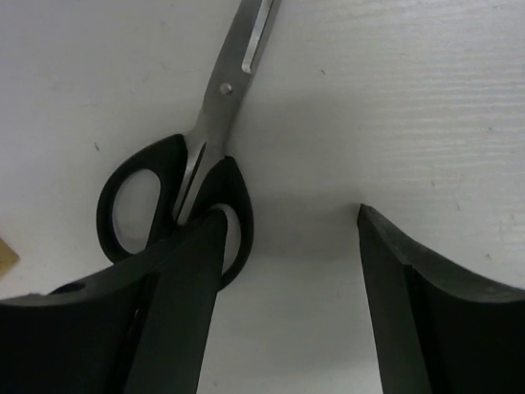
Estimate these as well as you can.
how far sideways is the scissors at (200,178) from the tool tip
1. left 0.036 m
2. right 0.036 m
1. left 0.036 m
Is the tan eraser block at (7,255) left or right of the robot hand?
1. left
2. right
1. left
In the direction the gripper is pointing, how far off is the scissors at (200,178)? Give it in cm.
1.1 cm.
